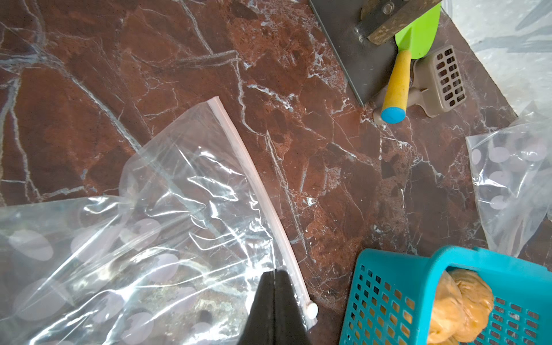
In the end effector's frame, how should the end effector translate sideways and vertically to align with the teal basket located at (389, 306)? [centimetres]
It's 10.9 centimetres to the right and 10.0 centimetres down in the gripper's frame.

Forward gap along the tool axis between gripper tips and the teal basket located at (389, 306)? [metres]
Looks like 0.046 metres.

